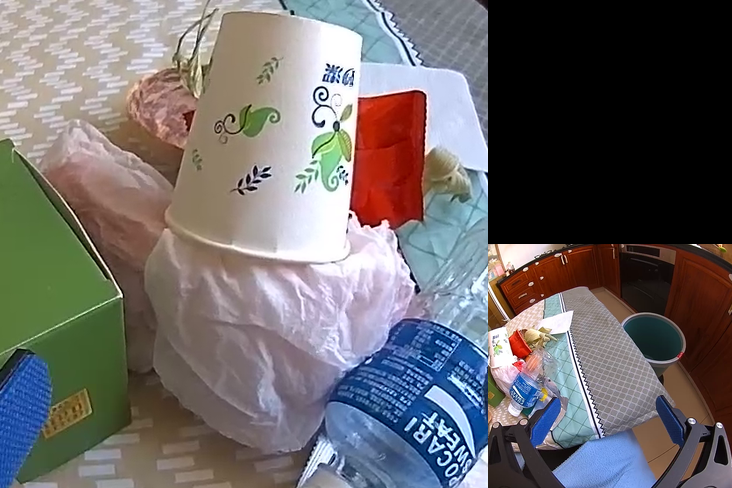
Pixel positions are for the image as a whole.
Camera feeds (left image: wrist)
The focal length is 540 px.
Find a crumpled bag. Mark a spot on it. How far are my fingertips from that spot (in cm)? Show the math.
Where the fingertips would meet: pixel (261, 350), depth ≈ 13.1 cm
Crumpled bag: pixel (269, 332), depth ≈ 18.1 cm
Forward = object depth - fingertip depth = 18.1 - 13.1 = 5.0 cm
Right of the fingertips ≈ 0.2 cm
Down from the fingertips ≈ 0.7 cm
Straight-line distance = sqrt(forward^2 + right^2 + down^2) = sqrt(5.0^2 + 0.2^2 + 0.7^2) = 5.1 cm
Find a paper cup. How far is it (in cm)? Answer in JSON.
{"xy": [269, 131], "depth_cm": 17.4}
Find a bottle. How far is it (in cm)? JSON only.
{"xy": [418, 412], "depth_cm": 17.0}
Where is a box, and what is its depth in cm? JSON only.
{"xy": [15, 289], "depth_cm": 15.6}
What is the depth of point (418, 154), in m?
0.23
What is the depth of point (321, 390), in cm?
19.4
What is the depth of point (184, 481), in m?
0.21
